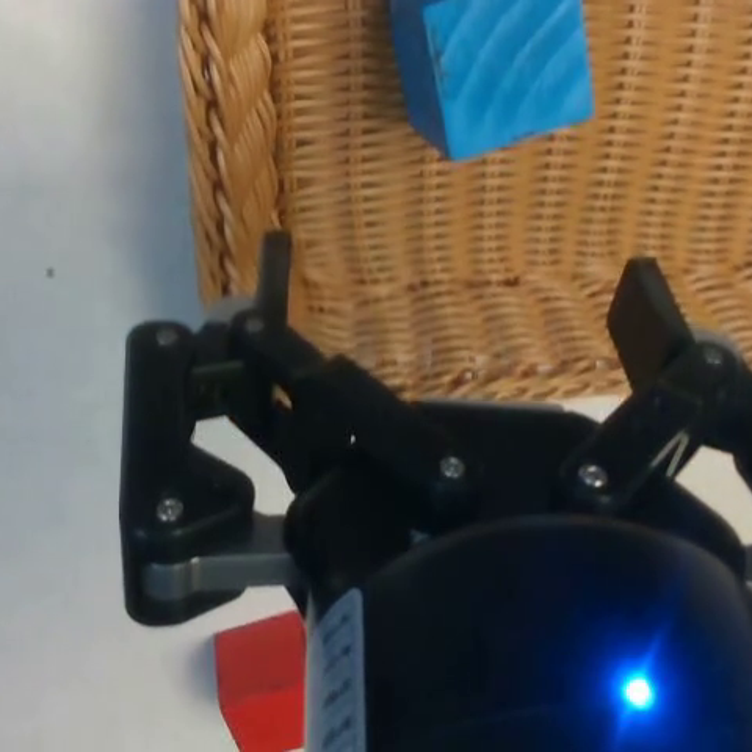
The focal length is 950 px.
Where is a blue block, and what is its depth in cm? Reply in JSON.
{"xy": [494, 71], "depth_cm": 30.4}
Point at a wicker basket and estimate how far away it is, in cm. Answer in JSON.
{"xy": [231, 155], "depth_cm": 30.7}
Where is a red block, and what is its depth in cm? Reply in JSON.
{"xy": [265, 674], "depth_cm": 48.3}
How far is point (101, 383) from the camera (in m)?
0.416
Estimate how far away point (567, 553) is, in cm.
11.7
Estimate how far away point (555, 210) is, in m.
0.388
